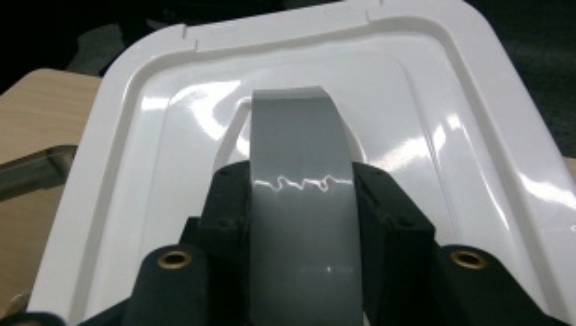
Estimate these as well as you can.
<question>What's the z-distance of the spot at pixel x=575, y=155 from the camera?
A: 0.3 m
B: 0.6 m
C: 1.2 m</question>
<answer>C: 1.2 m</answer>
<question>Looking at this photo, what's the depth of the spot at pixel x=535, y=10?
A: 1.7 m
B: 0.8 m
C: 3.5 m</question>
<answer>A: 1.7 m</answer>
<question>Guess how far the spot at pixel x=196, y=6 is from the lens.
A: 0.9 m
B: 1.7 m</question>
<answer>B: 1.7 m</answer>
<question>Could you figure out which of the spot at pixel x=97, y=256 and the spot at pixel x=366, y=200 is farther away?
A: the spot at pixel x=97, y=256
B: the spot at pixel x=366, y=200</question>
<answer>A: the spot at pixel x=97, y=256</answer>
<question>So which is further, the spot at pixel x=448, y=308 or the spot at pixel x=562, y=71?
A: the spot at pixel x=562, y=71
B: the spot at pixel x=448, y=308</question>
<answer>A: the spot at pixel x=562, y=71</answer>
